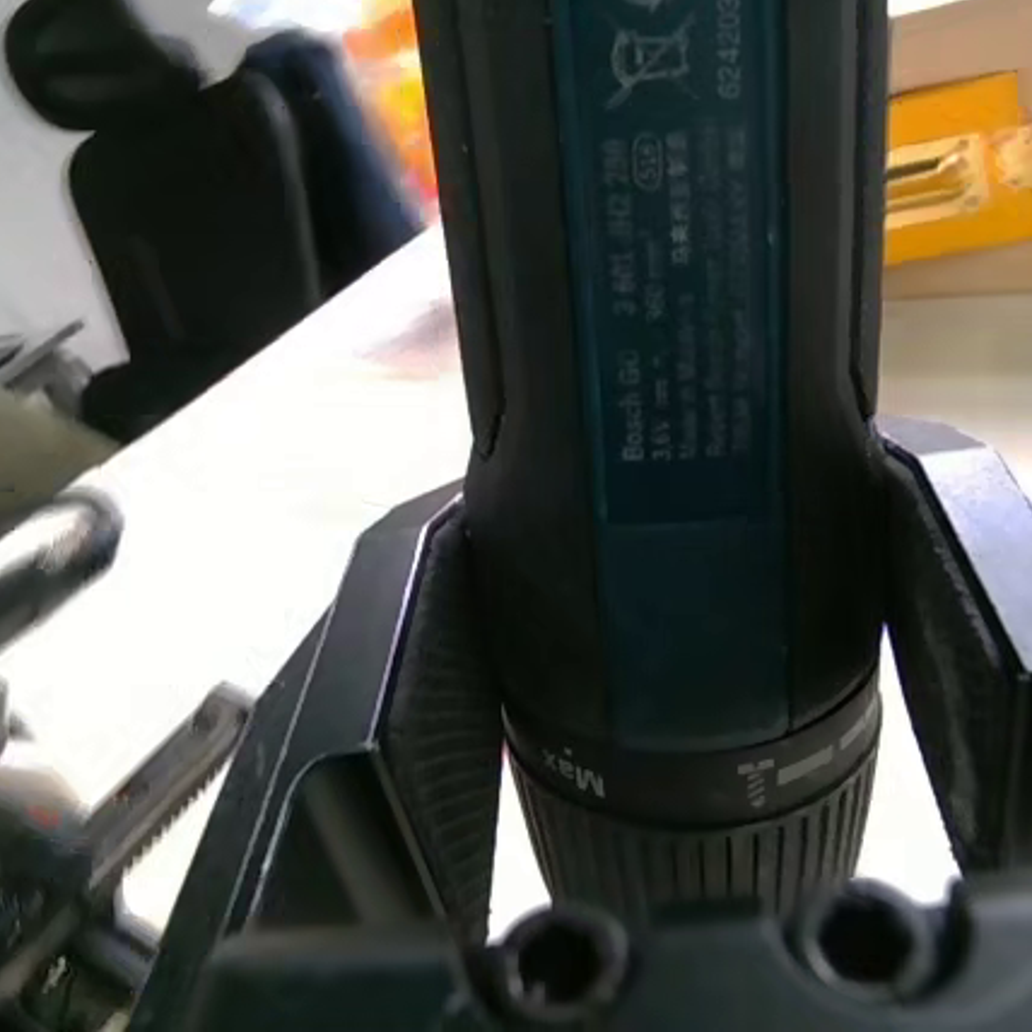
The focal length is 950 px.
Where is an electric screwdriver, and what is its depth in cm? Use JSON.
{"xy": [654, 49], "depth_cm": 6.1}
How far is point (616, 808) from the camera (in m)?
0.083
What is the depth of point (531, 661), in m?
0.082
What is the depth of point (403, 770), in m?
0.062
